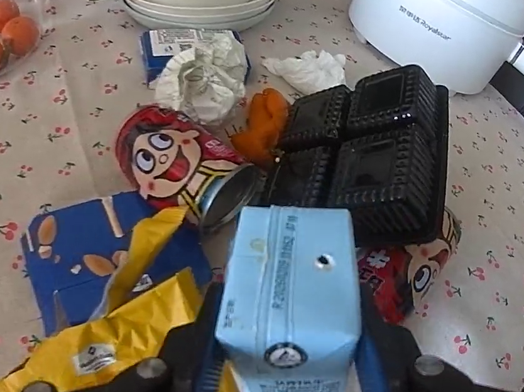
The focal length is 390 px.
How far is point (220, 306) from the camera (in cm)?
10.4
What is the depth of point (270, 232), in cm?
11.9
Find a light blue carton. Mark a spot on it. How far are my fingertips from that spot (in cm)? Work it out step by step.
Where the fingertips would meet: pixel (287, 298), depth ≈ 13.1 cm
Light blue carton: pixel (289, 298), depth ≈ 10.2 cm
Forward = object depth - fingertip depth = 10.2 - 13.1 = -2.9 cm
Right of the fingertips ≈ 0.1 cm
Down from the fingertips ≈ -0.8 cm
Total distance = √(forward² + right² + down²) = √((-2.9)² + 0.1² + (-0.8)²) = 3.0 cm
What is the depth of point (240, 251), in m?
0.114
